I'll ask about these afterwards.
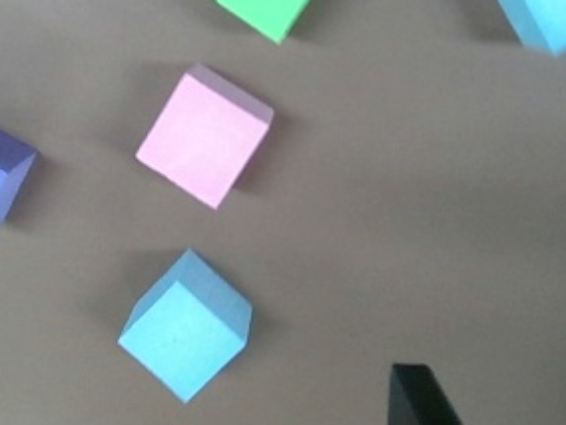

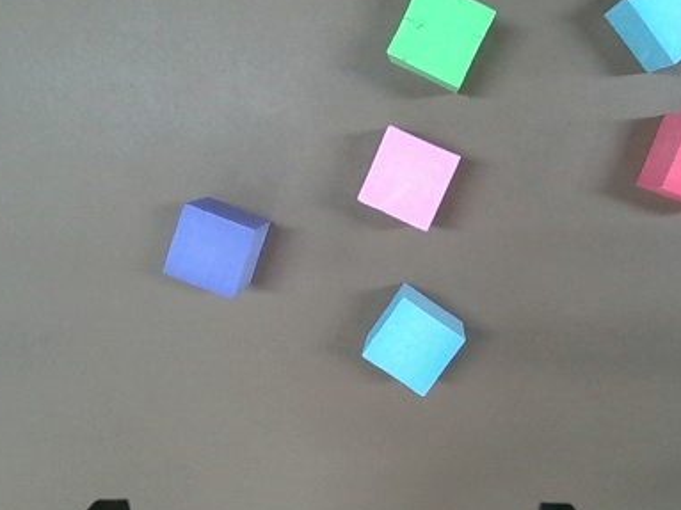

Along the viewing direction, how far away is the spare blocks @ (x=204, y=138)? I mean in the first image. 46.4 centimeters.
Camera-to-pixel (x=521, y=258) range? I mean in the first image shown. 54.9 centimeters from the camera.
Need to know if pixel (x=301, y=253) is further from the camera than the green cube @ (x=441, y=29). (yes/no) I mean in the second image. Yes
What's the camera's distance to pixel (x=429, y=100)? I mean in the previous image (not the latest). Estimated at 51.5 centimeters.
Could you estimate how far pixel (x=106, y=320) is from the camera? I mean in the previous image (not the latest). It's roughly 56.8 centimeters from the lens.
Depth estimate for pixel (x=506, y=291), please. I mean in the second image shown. Roughly 58.8 centimeters from the viewpoint.
